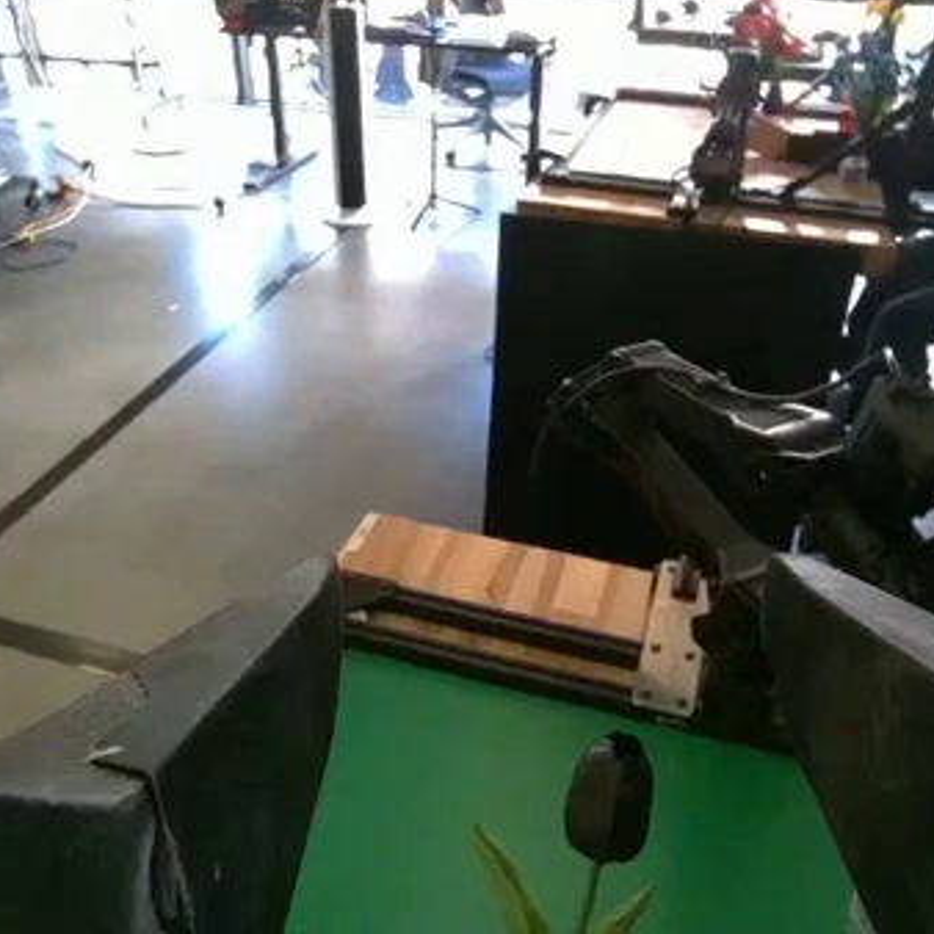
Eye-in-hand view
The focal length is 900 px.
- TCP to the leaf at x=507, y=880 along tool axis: 182 mm.
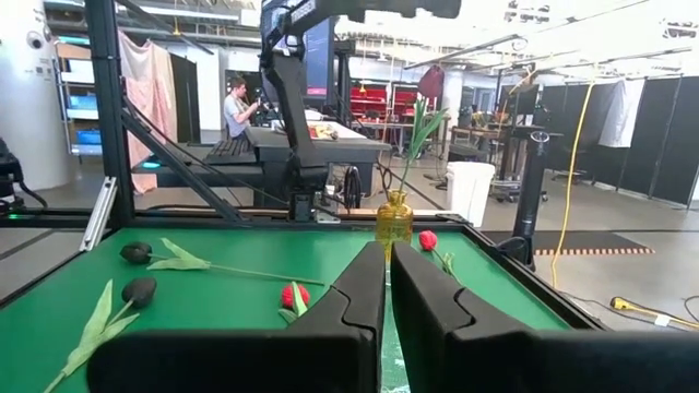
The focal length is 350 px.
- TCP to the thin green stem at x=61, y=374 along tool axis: 154 mm.
